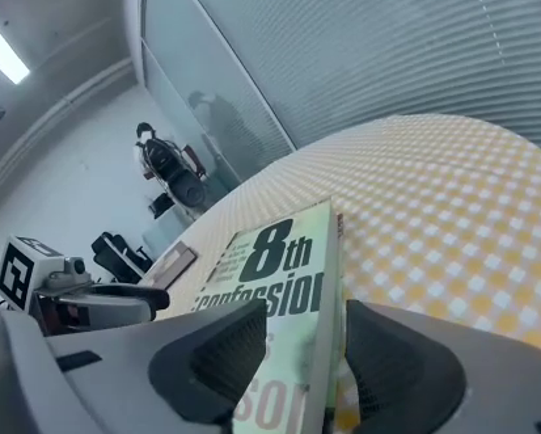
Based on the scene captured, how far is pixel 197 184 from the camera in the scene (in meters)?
2.15

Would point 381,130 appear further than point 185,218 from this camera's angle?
No

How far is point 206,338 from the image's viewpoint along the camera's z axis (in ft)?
0.22

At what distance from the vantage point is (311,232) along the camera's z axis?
0.19 m

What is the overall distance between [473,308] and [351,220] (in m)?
0.15

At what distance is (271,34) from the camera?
0.59 metres

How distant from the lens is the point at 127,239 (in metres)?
2.62

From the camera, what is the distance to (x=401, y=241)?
0.501ft

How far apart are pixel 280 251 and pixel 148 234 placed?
2.53 metres

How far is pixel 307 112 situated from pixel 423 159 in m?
0.67

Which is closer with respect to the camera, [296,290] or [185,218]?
[296,290]

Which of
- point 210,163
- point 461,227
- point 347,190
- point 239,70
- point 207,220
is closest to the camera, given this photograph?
point 461,227

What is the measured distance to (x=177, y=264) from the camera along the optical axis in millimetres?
434

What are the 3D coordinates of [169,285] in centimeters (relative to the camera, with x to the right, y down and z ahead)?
(-22.8, 15.3, 42.4)

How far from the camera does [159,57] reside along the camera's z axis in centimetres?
138.3

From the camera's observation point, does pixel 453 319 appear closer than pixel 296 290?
Yes

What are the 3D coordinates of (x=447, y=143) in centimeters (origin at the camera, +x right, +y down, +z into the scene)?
(24.7, -10.3, 20.3)

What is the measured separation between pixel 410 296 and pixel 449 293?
0.03 metres

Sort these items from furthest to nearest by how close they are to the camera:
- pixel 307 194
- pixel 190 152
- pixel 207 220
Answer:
pixel 190 152
pixel 207 220
pixel 307 194

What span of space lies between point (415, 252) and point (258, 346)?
137mm

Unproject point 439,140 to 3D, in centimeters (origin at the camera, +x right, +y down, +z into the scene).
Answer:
(25.0, -11.3, 22.0)

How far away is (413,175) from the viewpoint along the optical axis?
207 mm

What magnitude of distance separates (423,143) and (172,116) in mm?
2741
